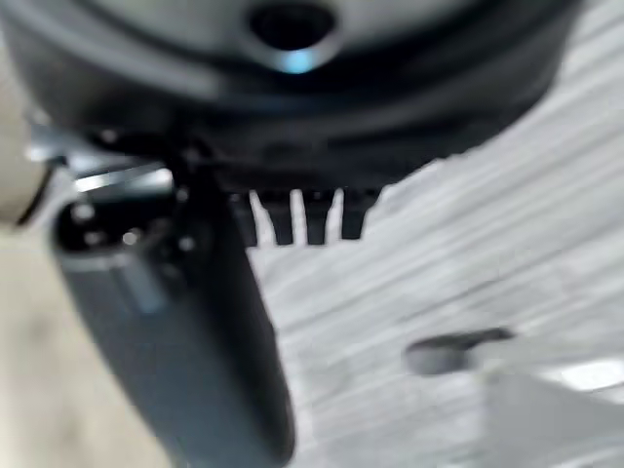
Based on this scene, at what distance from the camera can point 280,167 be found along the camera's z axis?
67 mm

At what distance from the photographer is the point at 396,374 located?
553 millimetres

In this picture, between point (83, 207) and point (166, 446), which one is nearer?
point (83, 207)

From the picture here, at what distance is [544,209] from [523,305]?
17.0cm

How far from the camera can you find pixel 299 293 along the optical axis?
627 mm

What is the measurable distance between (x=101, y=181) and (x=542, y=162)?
0.648m

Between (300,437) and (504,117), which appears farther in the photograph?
(300,437)

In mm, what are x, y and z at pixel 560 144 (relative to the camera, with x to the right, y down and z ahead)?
(428, -171, 505)

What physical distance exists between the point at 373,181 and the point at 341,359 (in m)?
0.572

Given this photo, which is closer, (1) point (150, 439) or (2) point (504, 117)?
(2) point (504, 117)

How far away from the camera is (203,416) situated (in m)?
0.077

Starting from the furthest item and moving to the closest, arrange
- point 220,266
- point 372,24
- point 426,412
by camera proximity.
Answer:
1. point 426,412
2. point 220,266
3. point 372,24

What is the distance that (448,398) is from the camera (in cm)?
51.7

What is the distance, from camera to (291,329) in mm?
630

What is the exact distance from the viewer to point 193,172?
0.205 ft

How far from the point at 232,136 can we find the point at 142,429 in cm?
66.9

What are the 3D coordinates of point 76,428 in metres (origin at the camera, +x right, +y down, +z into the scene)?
(-0.360, 0.283, 0.447)

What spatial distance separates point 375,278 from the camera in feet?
1.902

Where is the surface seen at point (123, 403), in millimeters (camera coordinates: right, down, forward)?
(-339, 287, 530)

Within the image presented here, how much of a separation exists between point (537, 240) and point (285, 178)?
57.9cm

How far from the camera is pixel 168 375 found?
0.222ft

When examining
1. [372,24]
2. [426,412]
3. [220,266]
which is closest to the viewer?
[372,24]
